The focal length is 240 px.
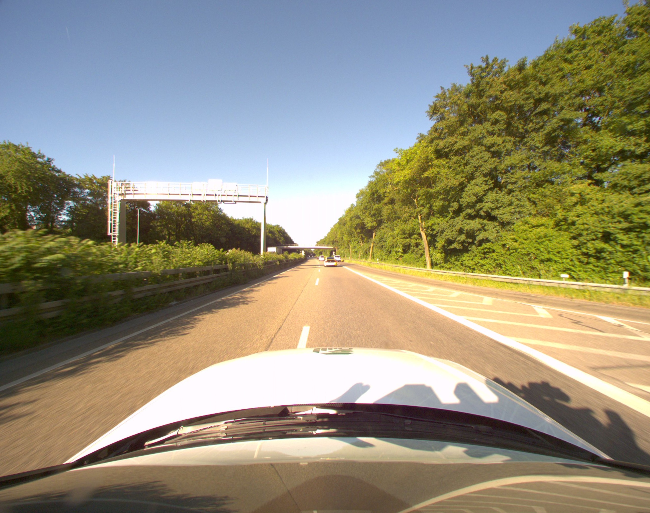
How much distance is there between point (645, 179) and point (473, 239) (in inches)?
334

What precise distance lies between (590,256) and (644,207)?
10.3ft

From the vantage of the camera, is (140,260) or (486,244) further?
(486,244)

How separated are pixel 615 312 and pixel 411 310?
6.31 meters

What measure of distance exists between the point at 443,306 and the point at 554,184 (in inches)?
579

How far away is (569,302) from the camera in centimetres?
936

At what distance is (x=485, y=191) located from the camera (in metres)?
16.3

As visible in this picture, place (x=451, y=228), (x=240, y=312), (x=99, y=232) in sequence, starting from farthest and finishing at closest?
(x=99, y=232) → (x=451, y=228) → (x=240, y=312)

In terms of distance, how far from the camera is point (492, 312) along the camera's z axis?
250 inches

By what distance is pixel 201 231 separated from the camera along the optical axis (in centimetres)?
5904

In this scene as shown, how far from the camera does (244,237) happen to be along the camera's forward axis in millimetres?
75422

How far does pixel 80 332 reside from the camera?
4.97 m

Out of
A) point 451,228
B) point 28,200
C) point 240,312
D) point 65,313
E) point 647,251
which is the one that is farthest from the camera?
point 28,200

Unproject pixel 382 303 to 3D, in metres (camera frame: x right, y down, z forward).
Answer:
(1.65, 1.50, 7.56)

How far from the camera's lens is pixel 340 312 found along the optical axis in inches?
258

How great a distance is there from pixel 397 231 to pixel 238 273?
2035cm

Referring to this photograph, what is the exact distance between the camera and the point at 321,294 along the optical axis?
975 centimetres

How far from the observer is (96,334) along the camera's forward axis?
5.00 meters

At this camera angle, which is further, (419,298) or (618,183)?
(618,183)

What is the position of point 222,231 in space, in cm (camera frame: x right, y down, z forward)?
(-2841, -605, 6430)

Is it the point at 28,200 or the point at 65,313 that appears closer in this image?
the point at 65,313

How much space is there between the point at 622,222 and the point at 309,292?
1355 cm

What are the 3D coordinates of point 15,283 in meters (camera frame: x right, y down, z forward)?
(-5.49, 0.48, 4.26)
